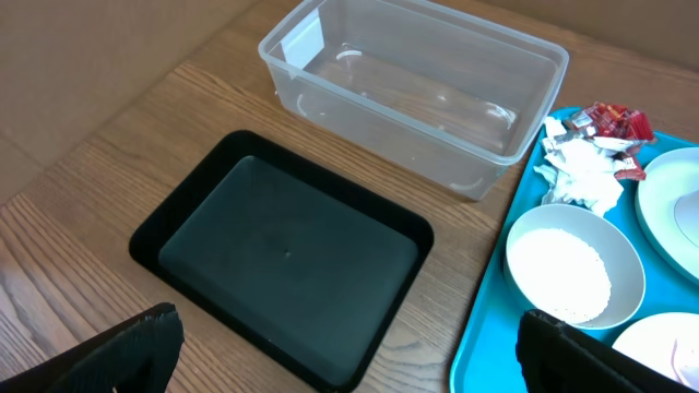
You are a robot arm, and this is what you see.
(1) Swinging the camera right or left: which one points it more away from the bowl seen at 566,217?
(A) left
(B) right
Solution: A
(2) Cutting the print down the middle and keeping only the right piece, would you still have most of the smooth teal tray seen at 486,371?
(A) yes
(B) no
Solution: A
